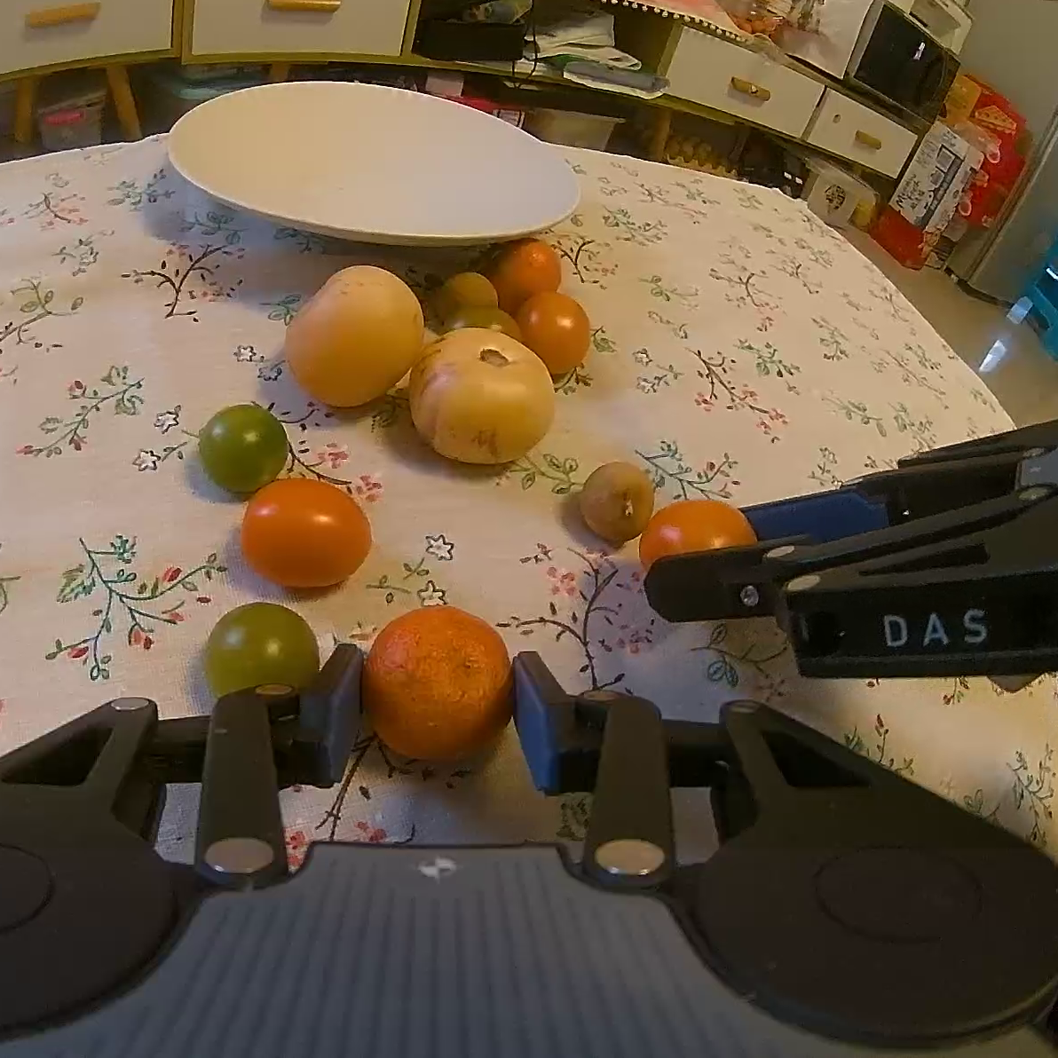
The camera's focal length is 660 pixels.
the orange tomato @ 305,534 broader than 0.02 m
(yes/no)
yes
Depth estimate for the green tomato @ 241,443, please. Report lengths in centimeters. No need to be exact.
19 cm
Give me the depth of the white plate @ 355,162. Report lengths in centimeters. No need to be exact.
35 cm
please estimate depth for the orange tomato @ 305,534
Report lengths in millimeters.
175 mm
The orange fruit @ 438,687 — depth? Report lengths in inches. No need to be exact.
5 in
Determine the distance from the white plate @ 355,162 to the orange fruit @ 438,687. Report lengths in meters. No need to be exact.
0.32 m
